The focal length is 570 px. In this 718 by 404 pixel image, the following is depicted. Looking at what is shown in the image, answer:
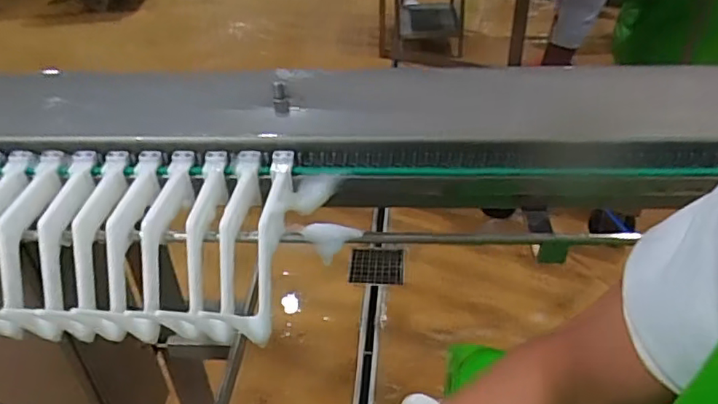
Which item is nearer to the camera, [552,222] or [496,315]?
[552,222]

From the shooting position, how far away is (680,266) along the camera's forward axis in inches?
11.68

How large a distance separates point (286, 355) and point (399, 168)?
132.0cm

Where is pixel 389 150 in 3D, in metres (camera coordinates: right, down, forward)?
(0.034, -0.057, 0.633)

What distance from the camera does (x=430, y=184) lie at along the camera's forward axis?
63.8 centimetres

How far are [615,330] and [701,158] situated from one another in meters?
0.356

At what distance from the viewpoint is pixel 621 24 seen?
2.367 meters

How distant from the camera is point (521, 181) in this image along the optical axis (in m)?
0.635

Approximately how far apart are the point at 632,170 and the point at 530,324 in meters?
1.504

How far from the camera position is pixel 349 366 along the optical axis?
1.807 metres

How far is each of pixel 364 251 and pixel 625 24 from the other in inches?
57.23

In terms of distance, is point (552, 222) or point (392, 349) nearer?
point (552, 222)

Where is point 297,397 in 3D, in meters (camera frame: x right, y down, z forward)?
(-0.185, 0.588, 1.713)

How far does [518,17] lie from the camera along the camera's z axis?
2196 mm

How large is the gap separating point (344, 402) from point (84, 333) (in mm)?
1258

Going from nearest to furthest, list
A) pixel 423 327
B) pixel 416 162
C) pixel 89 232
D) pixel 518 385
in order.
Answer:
1. pixel 518 385
2. pixel 89 232
3. pixel 416 162
4. pixel 423 327

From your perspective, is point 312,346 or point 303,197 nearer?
point 303,197

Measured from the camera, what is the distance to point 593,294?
2.084m

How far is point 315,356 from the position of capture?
5.986 feet

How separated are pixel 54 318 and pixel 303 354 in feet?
4.350

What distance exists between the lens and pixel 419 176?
63.2cm

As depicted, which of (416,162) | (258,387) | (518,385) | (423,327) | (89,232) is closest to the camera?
(518,385)

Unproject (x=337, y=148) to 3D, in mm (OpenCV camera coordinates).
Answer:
(-24, -60, 637)
